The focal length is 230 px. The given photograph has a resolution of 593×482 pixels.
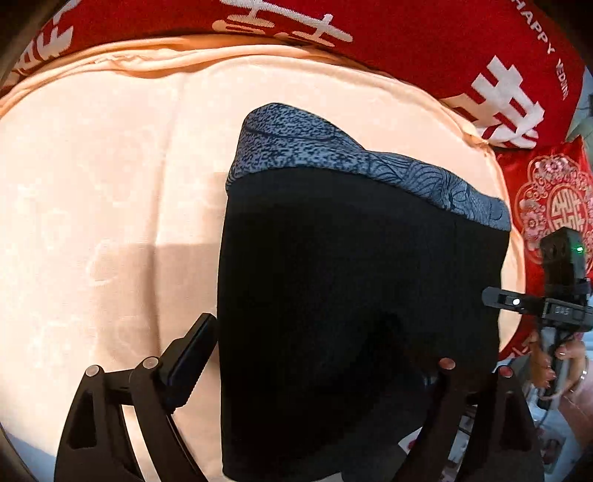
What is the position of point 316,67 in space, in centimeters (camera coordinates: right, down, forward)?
(2.2, -21.4, 20.0)

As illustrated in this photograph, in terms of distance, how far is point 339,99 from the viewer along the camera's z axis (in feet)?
0.689

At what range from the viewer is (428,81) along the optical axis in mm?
227

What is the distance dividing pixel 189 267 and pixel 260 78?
8.00 inches

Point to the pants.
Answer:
(352, 281)

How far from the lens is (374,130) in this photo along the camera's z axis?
219 millimetres

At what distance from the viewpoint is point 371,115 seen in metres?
0.221

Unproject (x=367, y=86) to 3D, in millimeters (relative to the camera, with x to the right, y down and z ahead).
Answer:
(89, -209, 223)

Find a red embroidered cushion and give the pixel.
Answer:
[556,193]

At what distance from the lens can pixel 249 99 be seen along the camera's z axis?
188 millimetres

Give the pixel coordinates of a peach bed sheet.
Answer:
(92, 185)

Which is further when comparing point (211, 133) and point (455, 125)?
point (455, 125)

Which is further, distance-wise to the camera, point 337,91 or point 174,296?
point 337,91

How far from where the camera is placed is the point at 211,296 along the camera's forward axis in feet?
0.526

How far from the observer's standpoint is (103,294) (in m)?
0.124

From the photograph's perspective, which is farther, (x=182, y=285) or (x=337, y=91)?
(x=337, y=91)

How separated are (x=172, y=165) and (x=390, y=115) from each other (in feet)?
0.818

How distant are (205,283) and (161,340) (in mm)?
58

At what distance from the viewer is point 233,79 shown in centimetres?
18.4

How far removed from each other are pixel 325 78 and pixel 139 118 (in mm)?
204

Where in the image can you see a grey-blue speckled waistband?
(333,148)
